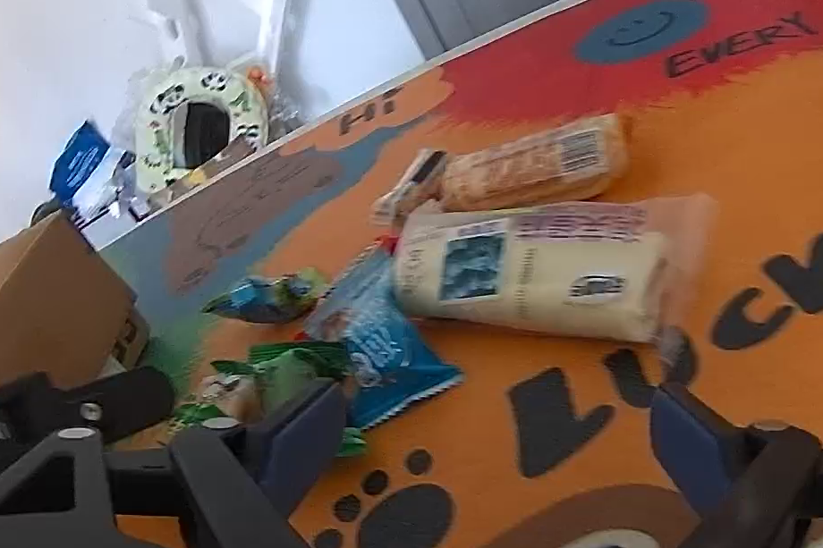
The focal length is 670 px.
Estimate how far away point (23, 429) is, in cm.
12.6
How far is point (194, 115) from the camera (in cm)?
163.3
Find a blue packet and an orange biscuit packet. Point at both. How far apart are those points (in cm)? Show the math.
Blue packet: pixel (397, 370), depth ≈ 23.3 cm
Orange biscuit packet: pixel (562, 164), depth ≈ 28.5 cm
Offset across the image ≈ 10.1 cm
Depth offset = 28.5 - 23.3 = 5.2 cm
Total distance = √(offset across the image² + depth offset²) = √(10.1² + 5.2²) = 11.4 cm
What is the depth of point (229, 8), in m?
1.741
